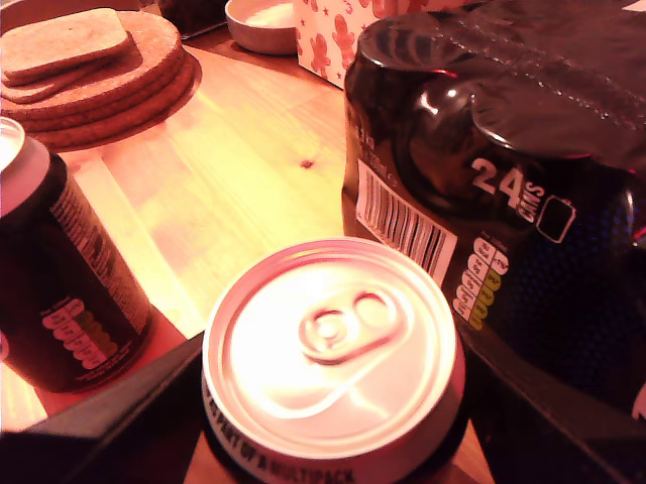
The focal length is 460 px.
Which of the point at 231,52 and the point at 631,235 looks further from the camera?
the point at 231,52

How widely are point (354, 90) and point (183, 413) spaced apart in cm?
13.9

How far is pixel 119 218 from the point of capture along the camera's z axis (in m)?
0.302

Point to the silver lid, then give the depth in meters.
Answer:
(331,343), 0.094 meters

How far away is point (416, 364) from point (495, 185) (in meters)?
0.079

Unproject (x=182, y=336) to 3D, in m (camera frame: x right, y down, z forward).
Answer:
(-0.076, 0.047, 0.236)

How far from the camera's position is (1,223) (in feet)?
0.489

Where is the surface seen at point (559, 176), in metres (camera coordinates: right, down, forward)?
(0.065, -0.019, 0.130)

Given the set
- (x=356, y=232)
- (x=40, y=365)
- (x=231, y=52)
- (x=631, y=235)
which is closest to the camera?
(x=631, y=235)

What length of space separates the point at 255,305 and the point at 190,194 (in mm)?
228

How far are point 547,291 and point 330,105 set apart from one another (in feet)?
0.895

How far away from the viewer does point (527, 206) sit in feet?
0.461

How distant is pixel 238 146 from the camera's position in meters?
0.347

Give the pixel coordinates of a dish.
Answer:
(265, 23)

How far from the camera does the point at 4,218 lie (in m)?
0.149

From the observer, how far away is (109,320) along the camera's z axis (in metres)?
0.200

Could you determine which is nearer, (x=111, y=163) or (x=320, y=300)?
(x=320, y=300)

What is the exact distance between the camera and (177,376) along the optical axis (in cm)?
10.1

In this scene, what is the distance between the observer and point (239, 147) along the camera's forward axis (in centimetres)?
34.6
